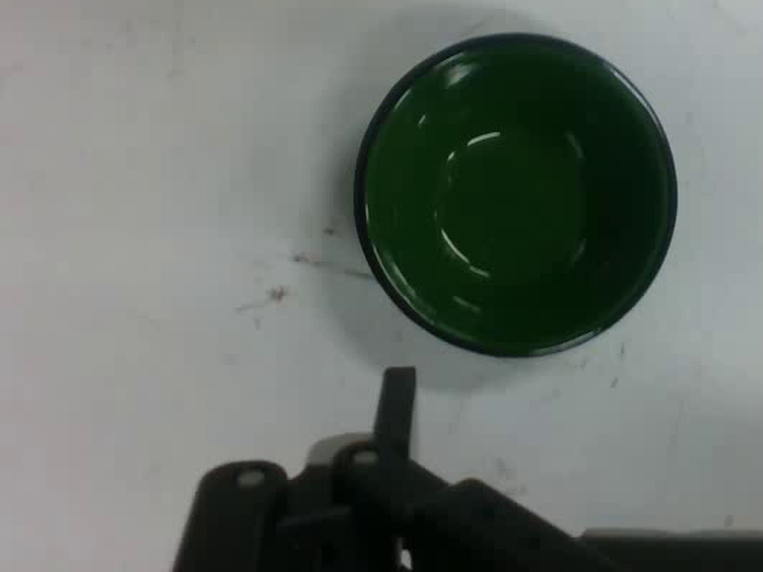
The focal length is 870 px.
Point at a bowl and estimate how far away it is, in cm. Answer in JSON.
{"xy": [518, 191], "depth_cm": 47.3}
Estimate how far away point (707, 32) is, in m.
0.486
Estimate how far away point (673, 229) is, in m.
0.437
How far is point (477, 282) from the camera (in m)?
0.468
